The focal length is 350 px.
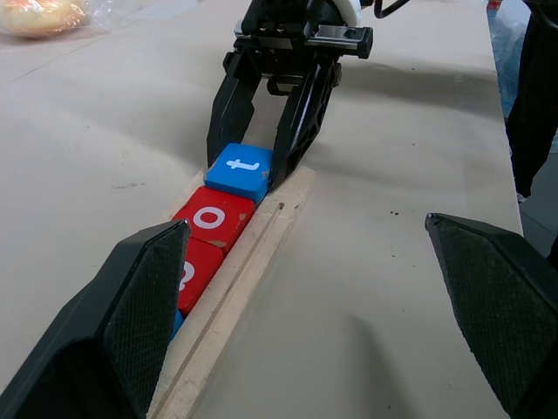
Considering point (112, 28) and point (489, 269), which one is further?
point (112, 28)

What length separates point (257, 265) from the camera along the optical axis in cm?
15.4

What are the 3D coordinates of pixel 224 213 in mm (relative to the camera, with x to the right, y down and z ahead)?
(-27, 0, 163)

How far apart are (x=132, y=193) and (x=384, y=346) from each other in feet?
0.49

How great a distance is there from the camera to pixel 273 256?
160mm

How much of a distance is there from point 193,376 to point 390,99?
0.24 m

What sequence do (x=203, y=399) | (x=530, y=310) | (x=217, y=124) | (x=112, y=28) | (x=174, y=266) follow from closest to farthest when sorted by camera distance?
(x=530, y=310) → (x=174, y=266) → (x=203, y=399) → (x=217, y=124) → (x=112, y=28)

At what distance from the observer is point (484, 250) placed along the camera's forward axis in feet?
0.25

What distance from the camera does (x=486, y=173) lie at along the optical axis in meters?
0.21

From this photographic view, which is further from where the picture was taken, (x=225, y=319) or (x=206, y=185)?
(x=206, y=185)

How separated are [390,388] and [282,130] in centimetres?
12.5

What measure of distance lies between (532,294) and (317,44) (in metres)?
0.16

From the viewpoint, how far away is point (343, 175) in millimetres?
202

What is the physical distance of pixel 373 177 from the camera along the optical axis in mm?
202

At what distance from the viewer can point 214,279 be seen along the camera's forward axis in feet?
0.47

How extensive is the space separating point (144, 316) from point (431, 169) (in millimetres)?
188

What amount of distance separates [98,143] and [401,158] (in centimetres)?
19.6

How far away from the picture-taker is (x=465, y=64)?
12.42 inches

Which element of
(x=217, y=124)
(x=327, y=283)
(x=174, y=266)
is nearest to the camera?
(x=174, y=266)

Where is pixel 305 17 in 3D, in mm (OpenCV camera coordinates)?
(12, -101, 175)

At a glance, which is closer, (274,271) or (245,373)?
(245,373)

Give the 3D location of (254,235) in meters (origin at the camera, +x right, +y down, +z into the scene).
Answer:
(-0.013, 0.010, 0.164)

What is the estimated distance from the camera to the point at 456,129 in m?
0.24
